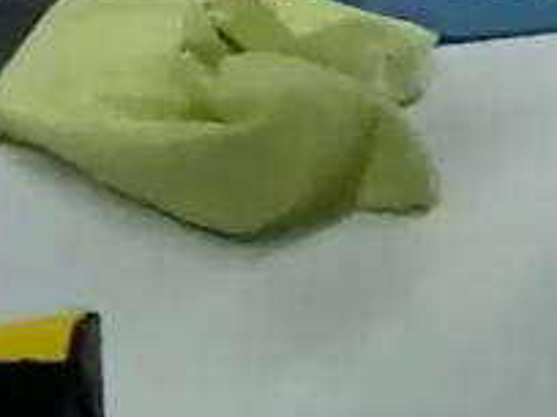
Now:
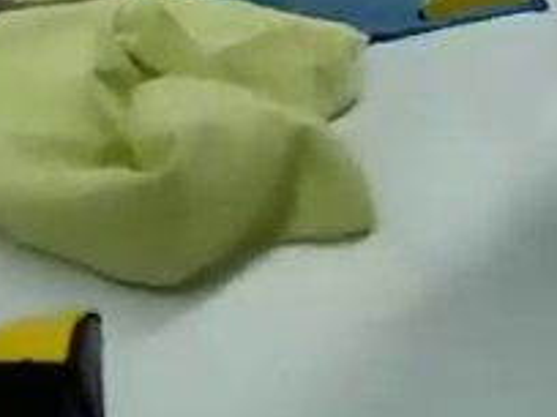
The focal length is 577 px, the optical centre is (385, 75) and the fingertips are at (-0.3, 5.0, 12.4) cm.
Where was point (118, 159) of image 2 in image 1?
[204, 117]
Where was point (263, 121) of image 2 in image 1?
[341, 97]
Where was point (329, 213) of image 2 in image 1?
[394, 187]
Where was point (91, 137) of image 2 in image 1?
[177, 99]
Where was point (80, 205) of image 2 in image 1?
[166, 156]
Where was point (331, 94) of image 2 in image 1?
[403, 82]
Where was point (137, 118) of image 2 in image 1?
[223, 85]
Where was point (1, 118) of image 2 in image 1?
[90, 77]
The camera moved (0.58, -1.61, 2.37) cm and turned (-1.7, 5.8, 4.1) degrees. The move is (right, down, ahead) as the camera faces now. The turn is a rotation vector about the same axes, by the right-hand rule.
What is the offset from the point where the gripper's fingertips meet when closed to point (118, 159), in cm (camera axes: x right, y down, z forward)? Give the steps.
In image 1: (204, 117)
Lens distortion: too large to triangulate
Depth ≈ 25.3 cm
Right of the camera ≈ -12.8 cm
Down from the camera ≈ 4.0 cm
Offset = (right, down, depth) - fingertips = (-12.8, 4.0, 25.3) - (-0.3, 5.0, 12.4) = (-12.5, -1.0, 12.9) cm
Would closing now pinch that exact spot? no
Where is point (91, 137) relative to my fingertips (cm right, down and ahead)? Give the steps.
In image 1: (177, 99)
Lens distortion: too large to triangulate
Depth ≈ 26.0 cm
Right of the camera ≈ -14.7 cm
Down from the camera ≈ 3.1 cm
Offset = (right, down, depth) - fingertips = (-14.7, 3.1, 26.0) - (-0.3, 5.0, 12.4) = (-14.4, -1.9, 13.6) cm
Would closing now pinch that exact spot? no
